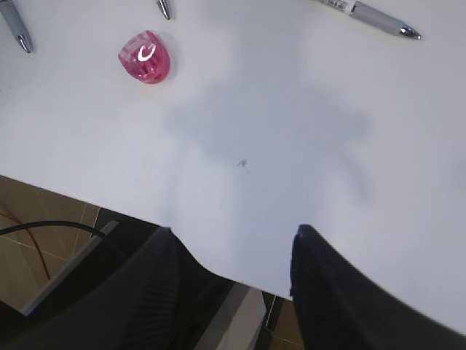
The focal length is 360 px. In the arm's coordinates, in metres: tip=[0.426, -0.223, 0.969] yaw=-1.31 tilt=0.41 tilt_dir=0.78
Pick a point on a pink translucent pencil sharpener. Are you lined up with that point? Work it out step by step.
Pink translucent pencil sharpener: at (144, 57)
Spot straight below the gripper: (273, 175)
Gap right in the picture ≈ -0.107 m
Gap up in the picture ≈ 0.099 m
Picture right, in the arm's axes = (cos(yaw), sin(yaw)) = (cos(-1.31), sin(-1.31)) = (0.258, -0.966)
Picture up, in the arm's axes = (-sin(yaw), cos(yaw)) = (0.966, 0.258)
Move = gap right * picture right + gap up * picture up = -0.107 * (0.258, -0.966) + 0.099 * (0.966, 0.258) = (0.068, 0.129) m
New position = tip + move = (0.426, -0.223) + (0.068, 0.129) = (0.494, -0.094) m
Length of the move = sqrt(0.068^2 + 0.129^2) = 0.146 m
Lined up (within 0.02 m)? 0.146 >= 0.02, so no
